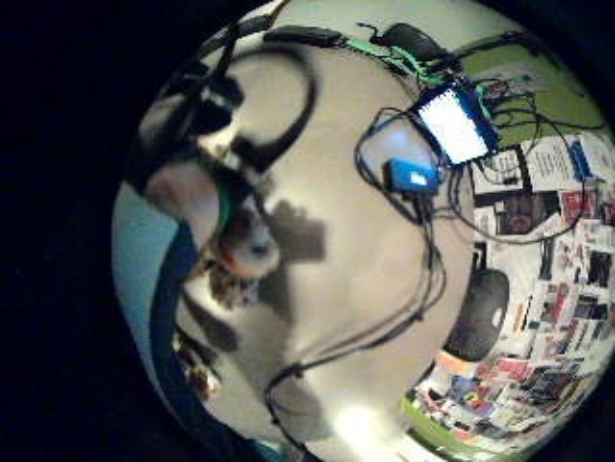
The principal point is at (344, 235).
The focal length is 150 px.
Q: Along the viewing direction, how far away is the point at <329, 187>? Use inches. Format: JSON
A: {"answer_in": 5.4}
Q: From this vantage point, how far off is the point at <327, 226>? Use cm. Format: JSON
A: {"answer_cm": 13.5}
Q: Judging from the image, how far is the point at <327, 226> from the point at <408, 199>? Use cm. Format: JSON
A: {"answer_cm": 11.0}
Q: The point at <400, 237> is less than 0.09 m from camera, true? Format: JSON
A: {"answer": false}
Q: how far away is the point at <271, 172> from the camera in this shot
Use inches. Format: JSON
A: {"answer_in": 4.6}
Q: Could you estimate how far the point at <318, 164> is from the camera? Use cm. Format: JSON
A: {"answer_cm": 13.4}
